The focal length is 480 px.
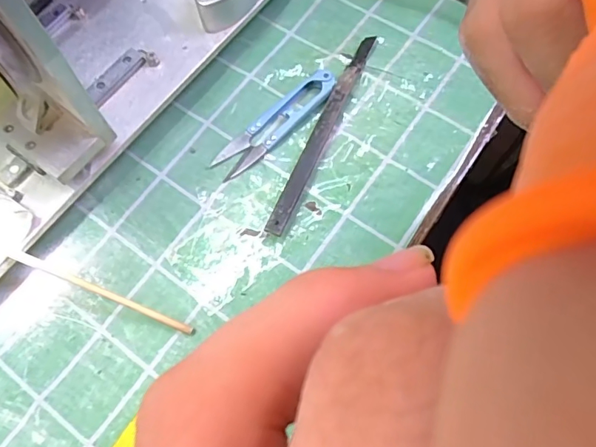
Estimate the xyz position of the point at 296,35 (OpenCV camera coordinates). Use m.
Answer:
(-0.001, -0.140, 0.353)

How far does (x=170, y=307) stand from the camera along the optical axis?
0.929ft

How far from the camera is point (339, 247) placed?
29.3 cm

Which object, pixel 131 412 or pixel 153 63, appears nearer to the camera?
pixel 131 412

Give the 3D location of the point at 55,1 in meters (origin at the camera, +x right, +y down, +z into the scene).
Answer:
(-0.175, -0.159, 0.342)

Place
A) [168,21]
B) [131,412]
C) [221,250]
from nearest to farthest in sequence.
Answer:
1. [131,412]
2. [221,250]
3. [168,21]

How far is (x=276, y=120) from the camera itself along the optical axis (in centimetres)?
32.7

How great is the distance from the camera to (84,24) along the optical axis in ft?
1.107

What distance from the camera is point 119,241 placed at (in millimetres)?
300

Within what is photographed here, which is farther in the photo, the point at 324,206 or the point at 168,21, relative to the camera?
the point at 168,21

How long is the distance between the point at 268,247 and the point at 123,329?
0.322 feet

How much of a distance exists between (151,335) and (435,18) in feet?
0.971

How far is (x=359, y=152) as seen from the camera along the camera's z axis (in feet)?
1.039

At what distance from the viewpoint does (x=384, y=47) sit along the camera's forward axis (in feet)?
1.128

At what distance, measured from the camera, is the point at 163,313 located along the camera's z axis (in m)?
0.280

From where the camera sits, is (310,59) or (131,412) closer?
(131,412)

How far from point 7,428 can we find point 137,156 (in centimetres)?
17.7

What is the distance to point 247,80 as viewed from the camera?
33.9 cm

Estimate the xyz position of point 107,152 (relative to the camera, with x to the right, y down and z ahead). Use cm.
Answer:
(-12.0, -4.5, 30.0)

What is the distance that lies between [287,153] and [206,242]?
0.080 meters

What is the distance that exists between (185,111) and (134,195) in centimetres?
7.0

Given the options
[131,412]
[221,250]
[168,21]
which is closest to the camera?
[131,412]

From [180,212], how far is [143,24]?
140 mm
